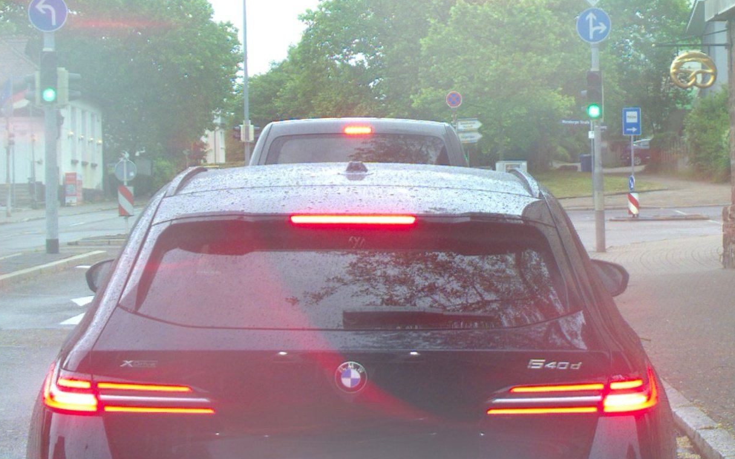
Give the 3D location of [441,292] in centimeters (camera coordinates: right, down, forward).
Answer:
(19, 16, 532)

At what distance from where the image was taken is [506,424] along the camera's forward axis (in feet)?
17.3

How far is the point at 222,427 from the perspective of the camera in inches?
209

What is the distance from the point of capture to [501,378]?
5.32 m

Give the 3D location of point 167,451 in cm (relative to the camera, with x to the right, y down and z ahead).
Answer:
(-52, 57, 537)

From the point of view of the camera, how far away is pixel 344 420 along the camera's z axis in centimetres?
530

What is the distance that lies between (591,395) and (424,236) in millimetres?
642

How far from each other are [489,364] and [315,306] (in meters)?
0.47

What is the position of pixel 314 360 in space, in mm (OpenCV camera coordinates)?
(-136, 333, 5324)

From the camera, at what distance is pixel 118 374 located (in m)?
5.36

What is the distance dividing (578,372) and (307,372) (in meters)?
0.69

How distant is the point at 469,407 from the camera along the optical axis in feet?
17.4

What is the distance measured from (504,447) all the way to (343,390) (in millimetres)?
455

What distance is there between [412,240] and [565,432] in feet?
2.10

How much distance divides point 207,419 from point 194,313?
0.27m

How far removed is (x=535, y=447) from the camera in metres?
5.32

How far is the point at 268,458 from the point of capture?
5332 mm

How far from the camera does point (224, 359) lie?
538 cm
